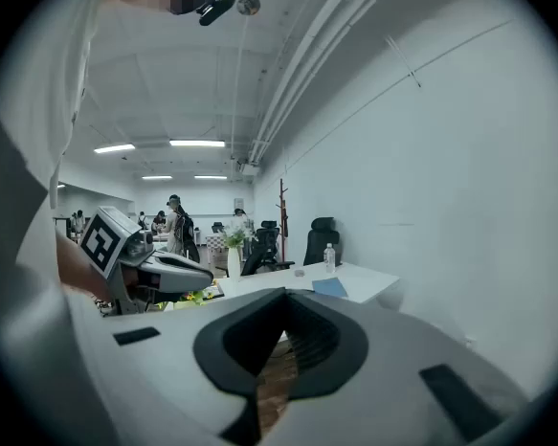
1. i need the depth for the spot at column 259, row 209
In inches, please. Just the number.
194.5
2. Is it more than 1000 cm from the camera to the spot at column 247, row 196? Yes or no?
No
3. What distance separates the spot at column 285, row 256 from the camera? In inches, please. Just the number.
117.9
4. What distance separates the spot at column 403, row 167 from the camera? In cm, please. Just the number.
75.2
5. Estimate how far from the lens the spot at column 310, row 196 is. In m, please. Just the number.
1.967
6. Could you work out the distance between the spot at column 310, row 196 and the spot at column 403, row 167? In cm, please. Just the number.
128.4
